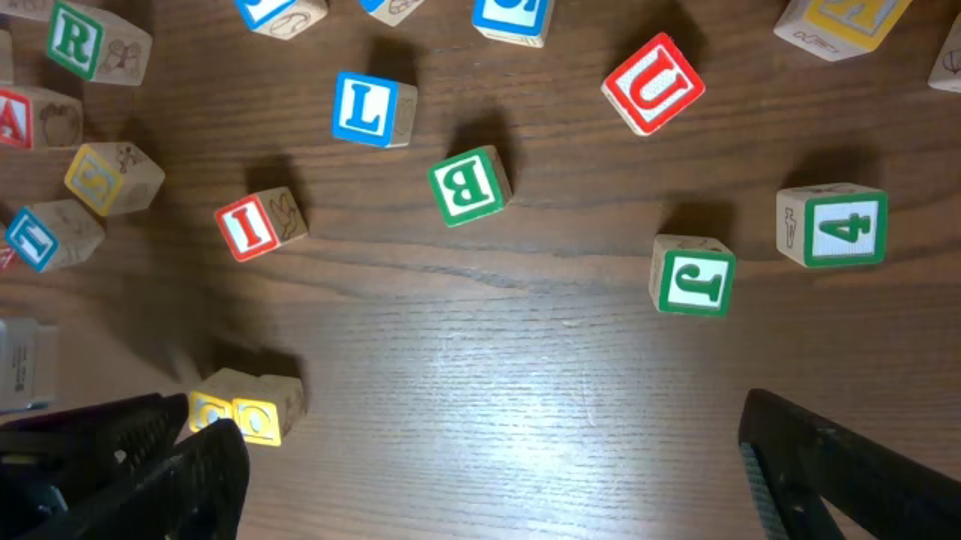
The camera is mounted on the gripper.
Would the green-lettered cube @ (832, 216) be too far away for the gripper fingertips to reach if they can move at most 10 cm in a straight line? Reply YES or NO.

YES.

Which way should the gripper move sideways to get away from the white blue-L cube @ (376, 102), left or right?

right

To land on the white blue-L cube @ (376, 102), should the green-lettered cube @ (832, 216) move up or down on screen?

up

